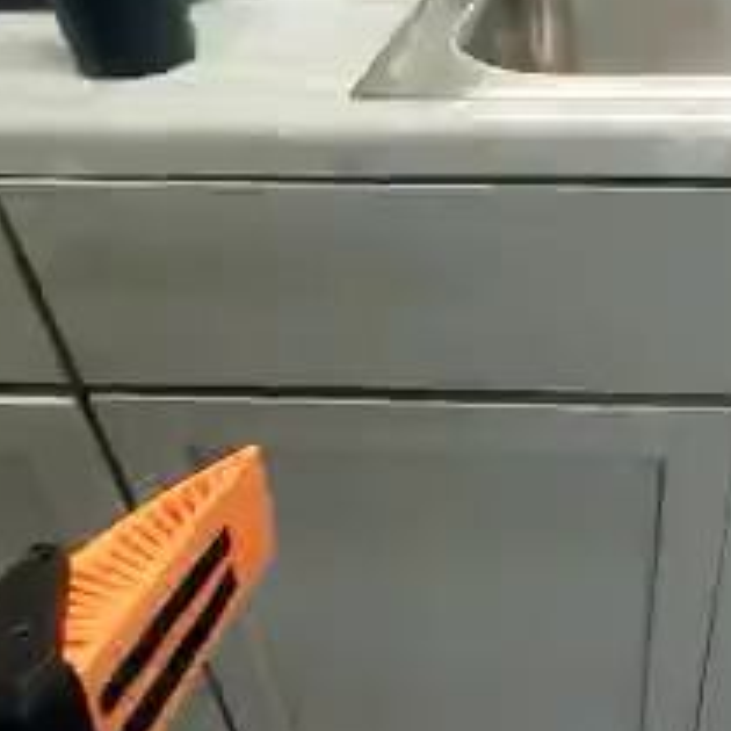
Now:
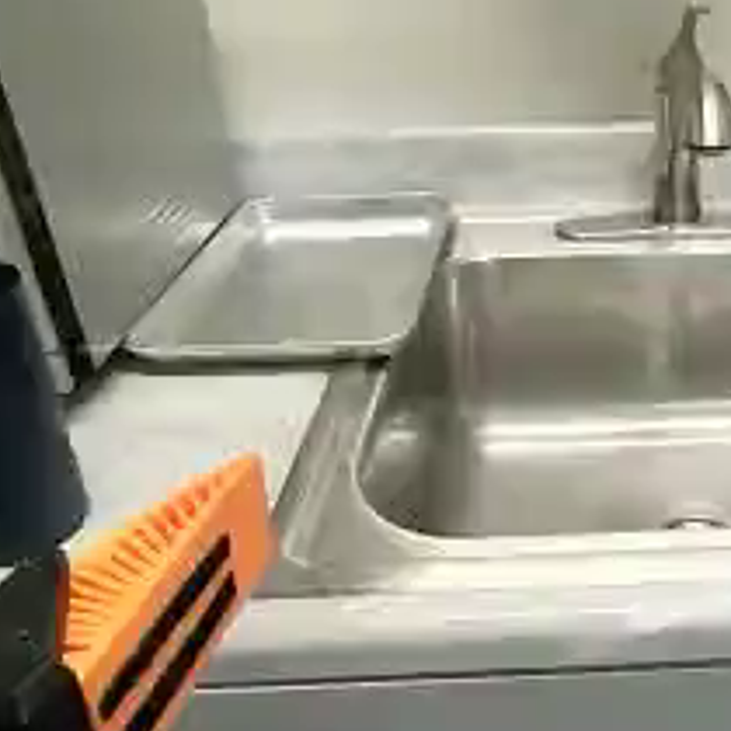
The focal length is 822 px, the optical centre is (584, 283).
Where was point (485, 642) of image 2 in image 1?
[586, 142]
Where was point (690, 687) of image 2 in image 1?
out of view
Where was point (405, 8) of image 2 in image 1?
out of view
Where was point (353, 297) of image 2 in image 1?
out of view
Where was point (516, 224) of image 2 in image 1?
out of view
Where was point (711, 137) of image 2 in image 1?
out of view
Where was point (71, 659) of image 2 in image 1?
on the gripper
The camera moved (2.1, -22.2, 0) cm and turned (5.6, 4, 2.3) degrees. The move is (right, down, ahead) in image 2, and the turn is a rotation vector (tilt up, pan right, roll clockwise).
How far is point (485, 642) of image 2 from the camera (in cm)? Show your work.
In image 1: (586, 142)
Lens distortion: small
Without the rotation = (586, 142) rotated by (-5.6, -4, -2.3) degrees = (525, 225)
Parallax in y = 225 - 642 = -417 px
Pixels from centre = 225 - 283 = -58 px
Depth = (focal length · move down - pixels from centre · move ahead) / parallax = (822 · (-22.2) - (-58) · 0) / (-417) = (-18248.4 - 0) / (-417) = -18248.4 / (-417) = 43.8 cm
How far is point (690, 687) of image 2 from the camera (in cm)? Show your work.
In image 1: out of view, so can't triangulate
Estimated depth ≈ 45.4 cm
